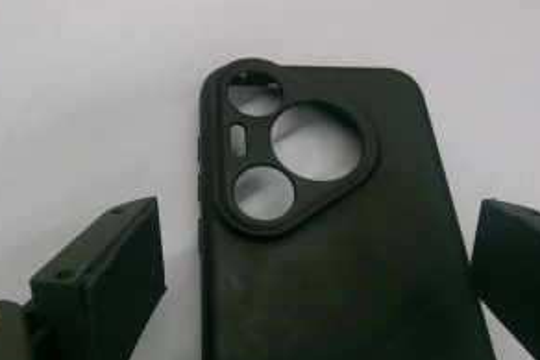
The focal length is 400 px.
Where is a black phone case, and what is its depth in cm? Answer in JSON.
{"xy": [348, 351], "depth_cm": 10.4}
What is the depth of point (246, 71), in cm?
13.5
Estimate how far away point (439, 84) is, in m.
0.157
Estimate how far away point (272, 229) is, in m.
0.113
